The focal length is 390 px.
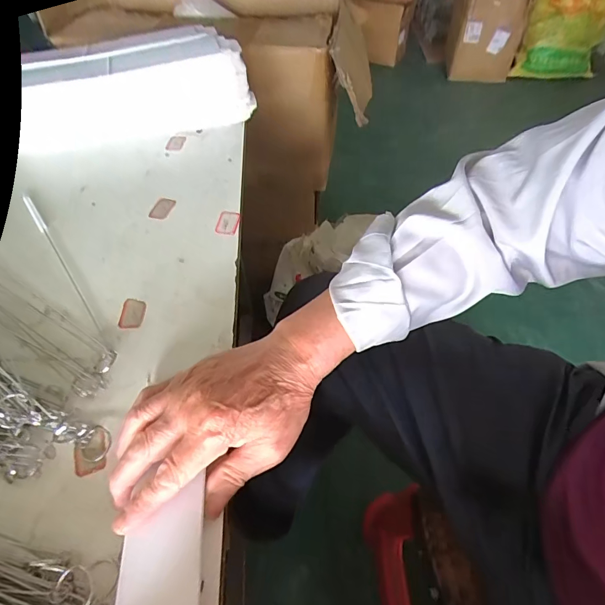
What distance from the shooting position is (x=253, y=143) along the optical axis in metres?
0.782

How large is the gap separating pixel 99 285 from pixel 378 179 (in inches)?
63.08

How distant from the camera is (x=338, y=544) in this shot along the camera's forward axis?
809 millimetres

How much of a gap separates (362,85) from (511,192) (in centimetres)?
73.0

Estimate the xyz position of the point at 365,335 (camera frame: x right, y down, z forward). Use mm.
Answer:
(50, 27, 311)

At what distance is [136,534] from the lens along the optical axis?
0.245m

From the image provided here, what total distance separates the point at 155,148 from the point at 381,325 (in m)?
0.432

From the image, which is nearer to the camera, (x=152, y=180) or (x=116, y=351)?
(x=116, y=351)

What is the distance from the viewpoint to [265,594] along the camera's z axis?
2.585 feet

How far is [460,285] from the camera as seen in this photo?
0.322 metres

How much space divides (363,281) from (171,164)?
0.356 meters

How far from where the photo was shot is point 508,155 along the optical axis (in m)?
0.304

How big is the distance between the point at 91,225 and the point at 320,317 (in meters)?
0.315

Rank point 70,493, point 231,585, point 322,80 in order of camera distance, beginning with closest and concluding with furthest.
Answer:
point 70,493 < point 322,80 < point 231,585

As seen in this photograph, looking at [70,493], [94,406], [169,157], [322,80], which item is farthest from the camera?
[322,80]

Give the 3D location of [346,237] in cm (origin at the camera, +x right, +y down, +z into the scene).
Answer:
(8.5, -12.6, 75.2)

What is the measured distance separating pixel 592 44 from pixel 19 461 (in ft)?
8.045

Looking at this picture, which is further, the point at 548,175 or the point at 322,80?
the point at 322,80

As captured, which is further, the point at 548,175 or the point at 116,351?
the point at 116,351

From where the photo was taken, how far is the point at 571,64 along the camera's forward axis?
68.09 inches

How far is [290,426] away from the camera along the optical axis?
0.924 ft

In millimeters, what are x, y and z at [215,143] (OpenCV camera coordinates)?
(-125, -228, 562)

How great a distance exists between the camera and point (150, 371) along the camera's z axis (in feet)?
1.135
